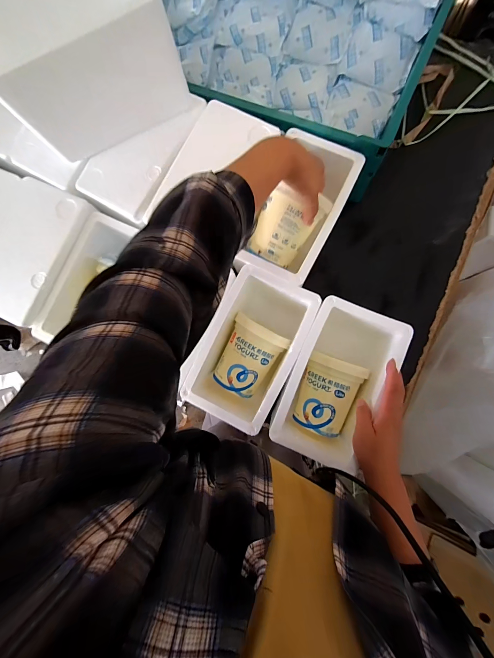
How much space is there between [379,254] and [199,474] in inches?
22.61

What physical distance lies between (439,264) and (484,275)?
10.2cm

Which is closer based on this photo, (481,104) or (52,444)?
(52,444)

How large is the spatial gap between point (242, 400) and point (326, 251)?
36.0 cm

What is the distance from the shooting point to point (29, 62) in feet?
1.143

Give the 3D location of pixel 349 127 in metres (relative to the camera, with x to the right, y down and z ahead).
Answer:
(0.204, -0.399, 0.547)

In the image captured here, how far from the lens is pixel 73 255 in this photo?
0.506 meters

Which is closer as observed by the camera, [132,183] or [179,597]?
[179,597]

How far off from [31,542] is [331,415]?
44.8cm

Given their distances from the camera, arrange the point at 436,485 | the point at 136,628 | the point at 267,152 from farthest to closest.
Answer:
the point at 436,485 > the point at 267,152 > the point at 136,628

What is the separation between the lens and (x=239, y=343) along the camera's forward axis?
50.7cm

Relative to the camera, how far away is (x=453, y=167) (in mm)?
603

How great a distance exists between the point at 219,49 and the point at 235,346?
0.652 m

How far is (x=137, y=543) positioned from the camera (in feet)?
0.436

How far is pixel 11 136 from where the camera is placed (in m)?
0.529

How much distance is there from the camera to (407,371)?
22.78 inches

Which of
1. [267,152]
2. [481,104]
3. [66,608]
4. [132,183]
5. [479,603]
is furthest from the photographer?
[479,603]

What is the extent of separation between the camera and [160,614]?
0.134 m

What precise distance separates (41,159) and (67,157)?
88 millimetres

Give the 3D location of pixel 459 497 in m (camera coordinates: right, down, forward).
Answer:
(0.622, 0.492, 0.805)

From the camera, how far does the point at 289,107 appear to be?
1.948 feet

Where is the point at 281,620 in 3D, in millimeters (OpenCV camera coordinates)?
(22, 187, 176)

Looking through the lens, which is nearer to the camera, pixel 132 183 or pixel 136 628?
pixel 136 628
